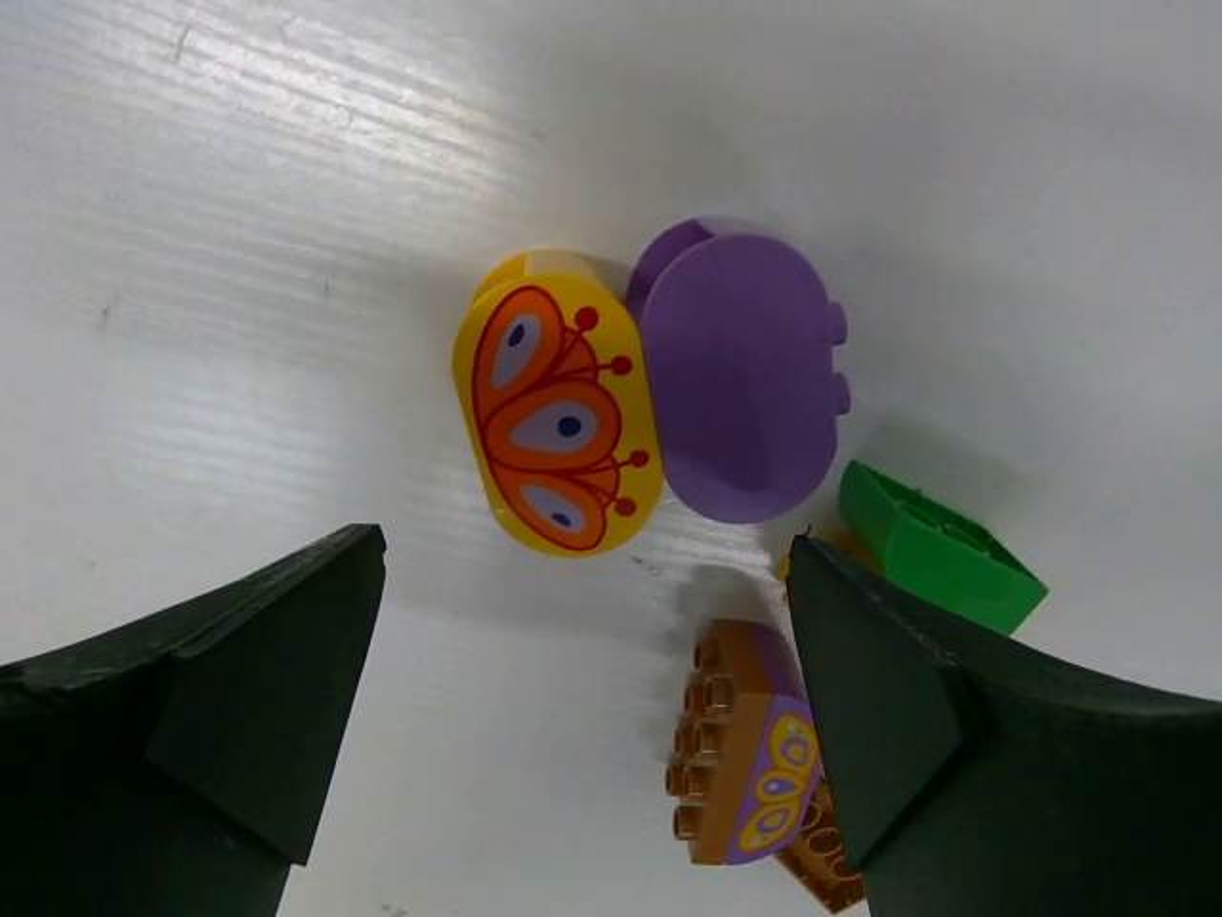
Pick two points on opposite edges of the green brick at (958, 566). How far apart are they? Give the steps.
Physical size ≈ 5.3 cm
Opposite edges: (840, 501), (1033, 607)
Size in pixels = √((1033 − 840)² + (607 − 501)²) = 220 px
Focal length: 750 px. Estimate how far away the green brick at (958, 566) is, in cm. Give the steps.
Depth = focal length × physical size ÷ size in pixels = 750 × 5.3 ÷ 220 = 18.1 cm
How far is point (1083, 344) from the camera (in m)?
0.190
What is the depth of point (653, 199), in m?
0.168
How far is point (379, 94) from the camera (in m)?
0.156
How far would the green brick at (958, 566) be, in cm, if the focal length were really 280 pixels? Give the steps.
Depth = focal length × physical size ÷ size in pixels = 280 × 5.3 ÷ 220 = 6.7 cm
